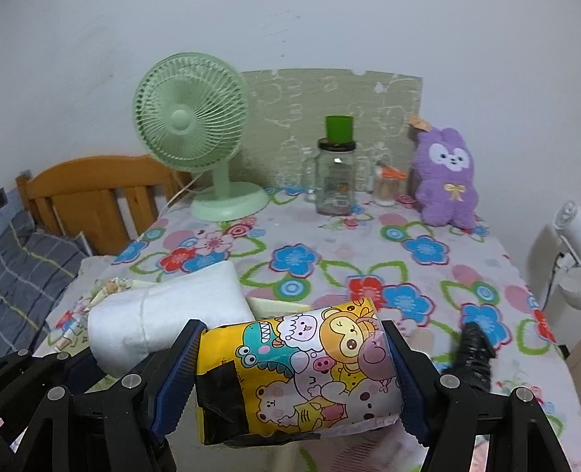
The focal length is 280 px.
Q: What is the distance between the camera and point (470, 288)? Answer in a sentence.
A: The camera is 34.0 cm from point (470, 288).
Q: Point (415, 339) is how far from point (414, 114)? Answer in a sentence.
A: I'd say 48.9 cm.
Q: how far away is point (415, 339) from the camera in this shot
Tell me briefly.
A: 25.5 cm or so.
